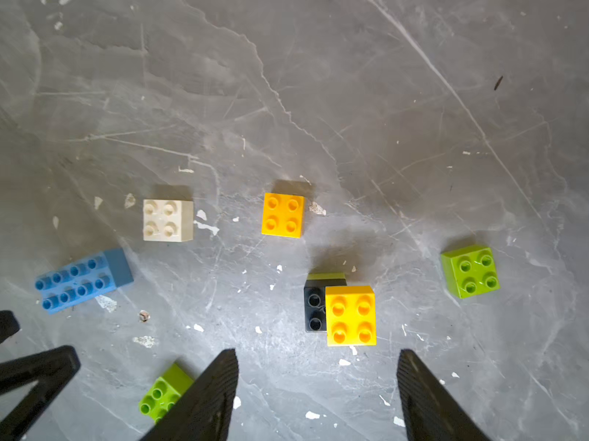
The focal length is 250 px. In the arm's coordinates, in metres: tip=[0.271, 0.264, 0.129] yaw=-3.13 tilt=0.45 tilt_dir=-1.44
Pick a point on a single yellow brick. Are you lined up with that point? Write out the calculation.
Single yellow brick: pixel (282, 215)
Where the gripper would land: (321, 296)
Error right in the image ≈ -0.031 m
Error up in the image ≈ 0.053 m
Image right, in the arm's axes = (cos(yaw), sin(yaw)) = (cos(-3.13), sin(-3.13)) = (-1.000, -0.012)
Image up, in the arm's axes = (-sin(yaw), cos(yaw)) = (0.012, -1.000)
Move = error right * image right + error up * image up = -0.031 * (-1.000, -0.012) + 0.053 * (0.012, -1.000) = (0.032, -0.053) m
Target = tip + move = (0.271, 0.264) + (0.032, -0.053) = (0.303, 0.211) m
Distance to move = sqrt(0.032^2 + (-0.053)^2) = 0.062 m
Lined up (within 0.02 m)? 0.062 >= 0.02, so no
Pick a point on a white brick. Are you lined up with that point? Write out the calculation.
White brick: pixel (167, 220)
Where the gripper would land: (321, 296)
Error right in the image ≈ -0.125 m
Error up in the image ≈ 0.048 m
Image right, in the arm's axes = (cos(yaw), sin(yaw)) = (cos(-3.13), sin(-3.13)) = (-1.000, -0.012)
Image up, in the arm's axes = (-sin(yaw), cos(yaw)) = (0.012, -1.000)
Move = error right * image right + error up * image up = -0.125 * (-1.000, -0.012) + 0.048 * (0.012, -1.000) = (0.126, -0.046) m
Target = tip + move = (0.271, 0.264) + (0.126, -0.046) = (0.397, 0.218) m
Distance to move = sqrt(0.126^2 + (-0.046)^2) = 0.134 m
Lined up (within 0.02 m)? 0.134 >= 0.02, so no
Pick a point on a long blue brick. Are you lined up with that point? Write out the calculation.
Long blue brick: pixel (81, 279)
Where the gripper would land: (321, 296)
Error right in the image ≈ -0.200 m
Error up in the image ≈ 0.002 m
Image right, in the arm's axes = (cos(yaw), sin(yaw)) = (cos(-3.13), sin(-3.13)) = (-1.000, -0.012)
Image up, in the arm's axes = (-sin(yaw), cos(yaw)) = (0.012, -1.000)
Move = error right * image right + error up * image up = -0.200 * (-1.000, -0.012) + 0.002 * (0.012, -1.000) = (0.200, 0.000) m
Target = tip + move = (0.271, 0.264) + (0.200, 0.000) = (0.471, 0.264) m
Distance to move = sqrt(0.200^2 + 0.000^2) = 0.200 m
Lined up (within 0.02 m)? 0.200 >= 0.02, so no
